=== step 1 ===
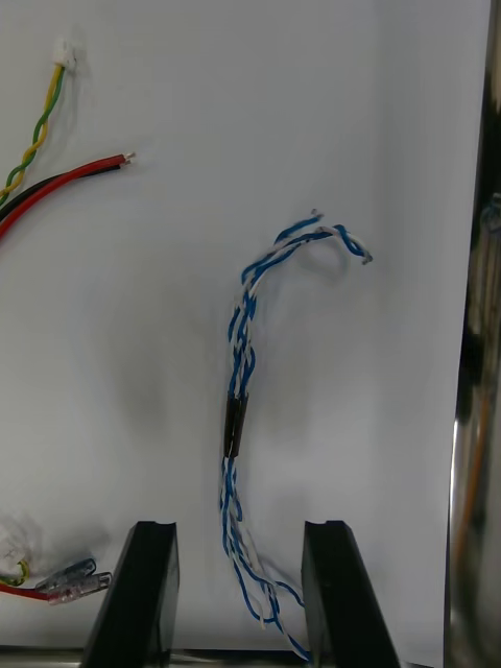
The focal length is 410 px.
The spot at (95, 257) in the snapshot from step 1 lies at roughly 0.11 m from the camera.
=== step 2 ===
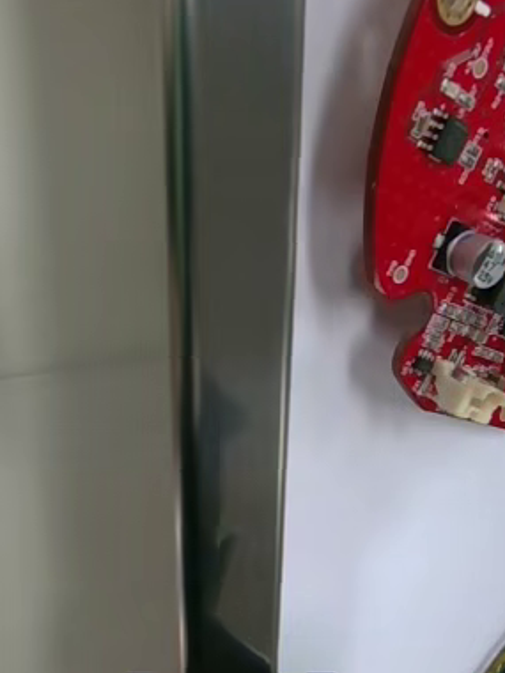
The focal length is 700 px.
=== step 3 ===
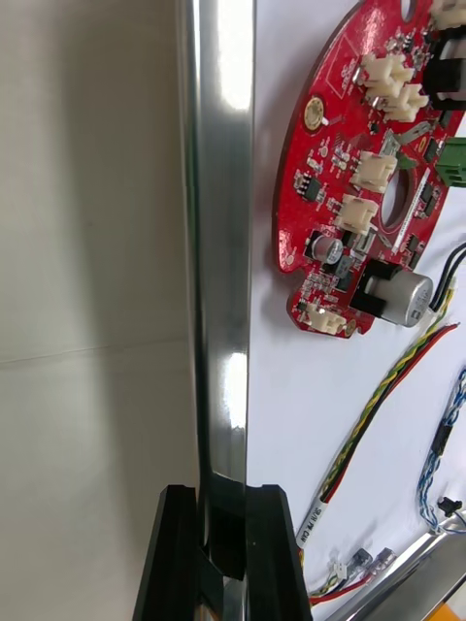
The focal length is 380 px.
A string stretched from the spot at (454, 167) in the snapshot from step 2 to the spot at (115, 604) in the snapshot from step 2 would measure 0.11 m.
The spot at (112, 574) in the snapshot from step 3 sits 0.17 m from the camera.
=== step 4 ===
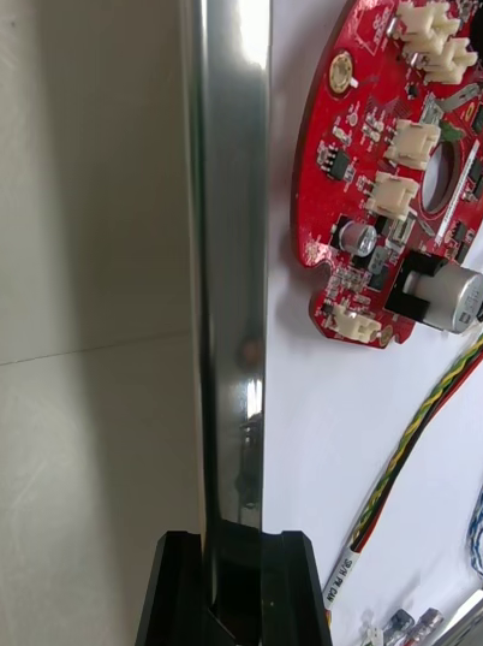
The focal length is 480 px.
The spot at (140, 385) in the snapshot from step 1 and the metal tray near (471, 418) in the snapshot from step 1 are 0.10 m apart.
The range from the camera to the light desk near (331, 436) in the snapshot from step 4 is 0.17 m.
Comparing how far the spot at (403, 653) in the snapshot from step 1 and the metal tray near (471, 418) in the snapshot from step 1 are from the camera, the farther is the spot at (403, 653) in the snapshot from step 1.
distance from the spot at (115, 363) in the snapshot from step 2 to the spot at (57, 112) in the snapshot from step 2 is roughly 0.04 m
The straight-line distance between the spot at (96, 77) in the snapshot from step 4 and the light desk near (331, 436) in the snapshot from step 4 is 0.13 m.
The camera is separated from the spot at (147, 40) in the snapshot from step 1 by 0.09 m.
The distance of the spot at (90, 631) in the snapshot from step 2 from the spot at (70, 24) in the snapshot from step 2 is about 0.11 m.
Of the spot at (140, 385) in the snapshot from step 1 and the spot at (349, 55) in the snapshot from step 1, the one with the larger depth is the spot at (140, 385) in the snapshot from step 1.
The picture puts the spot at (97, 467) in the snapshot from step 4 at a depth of 0.13 m.
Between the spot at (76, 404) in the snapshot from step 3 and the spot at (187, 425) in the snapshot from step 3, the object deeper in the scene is the spot at (187, 425) in the snapshot from step 3.
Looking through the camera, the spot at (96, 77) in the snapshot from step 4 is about 0.09 m away.
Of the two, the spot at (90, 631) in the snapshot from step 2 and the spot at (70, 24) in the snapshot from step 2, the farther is the spot at (90, 631) in the snapshot from step 2.
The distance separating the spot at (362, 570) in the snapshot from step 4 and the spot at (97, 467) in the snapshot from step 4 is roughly 0.15 m.
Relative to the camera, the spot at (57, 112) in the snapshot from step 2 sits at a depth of 0.10 m.
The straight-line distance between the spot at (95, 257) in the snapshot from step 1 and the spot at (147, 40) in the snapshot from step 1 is 0.05 m.
